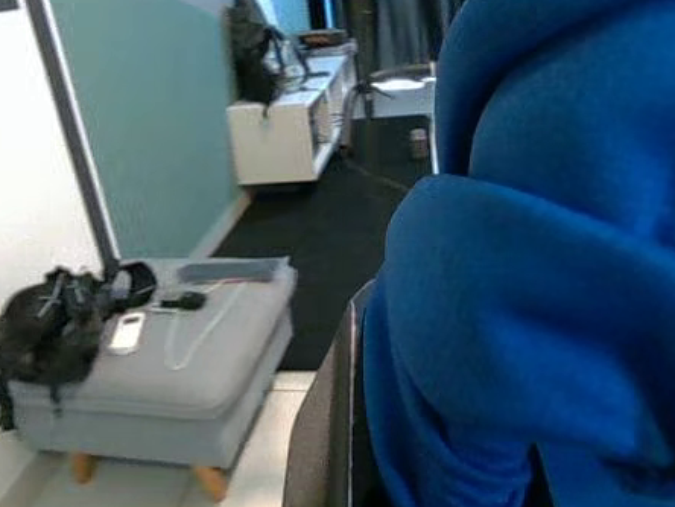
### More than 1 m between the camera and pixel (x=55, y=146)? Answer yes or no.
yes

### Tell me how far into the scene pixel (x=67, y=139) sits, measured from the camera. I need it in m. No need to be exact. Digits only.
1.3

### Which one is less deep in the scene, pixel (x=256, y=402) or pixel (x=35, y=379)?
pixel (x=35, y=379)

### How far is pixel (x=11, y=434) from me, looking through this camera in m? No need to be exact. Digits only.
1.2

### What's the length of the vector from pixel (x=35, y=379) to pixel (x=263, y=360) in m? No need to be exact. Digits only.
0.4

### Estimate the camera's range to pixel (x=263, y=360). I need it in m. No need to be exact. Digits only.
1.2

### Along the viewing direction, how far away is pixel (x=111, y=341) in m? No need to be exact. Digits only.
1.1

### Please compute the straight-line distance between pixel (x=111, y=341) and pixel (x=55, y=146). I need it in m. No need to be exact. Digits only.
0.5

